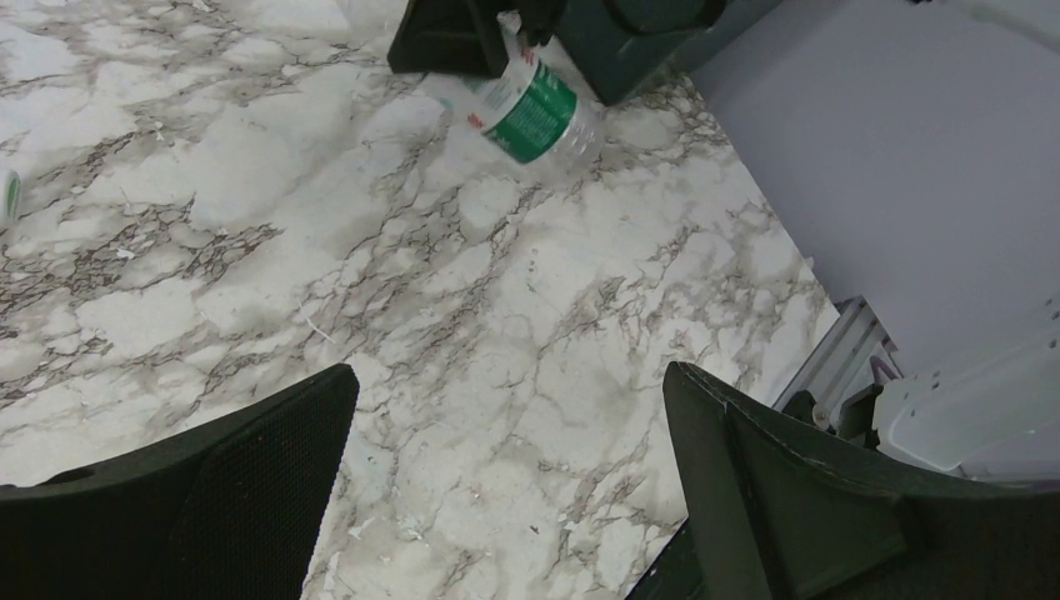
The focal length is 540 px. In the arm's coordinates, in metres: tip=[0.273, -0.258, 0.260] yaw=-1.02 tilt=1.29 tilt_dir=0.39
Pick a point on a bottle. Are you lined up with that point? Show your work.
Bottle: pixel (520, 106)
Where the gripper would land if lowered straight down: (333, 458)
Gap right in the picture: about 0.065 m
Gap up in the picture: about 0.211 m
Picture right, in the arm's axes = (cos(yaw), sin(yaw)) = (cos(-1.02), sin(-1.02)) = (0.523, -0.852)
Picture up, in the arm's axes = (-sin(yaw), cos(yaw)) = (0.852, 0.523)
Move = gap right * picture right + gap up * picture up = 0.065 * (0.523, -0.852) + 0.211 * (0.852, 0.523) = (0.214, 0.055) m
Goal = tip + move = (0.273, -0.258) + (0.214, 0.055) = (0.487, -0.203) m
Length of the move = sqrt(0.214^2 + 0.055^2) = 0.221 m
Lined up (within 0.02 m)? 0.221 >= 0.02, so no
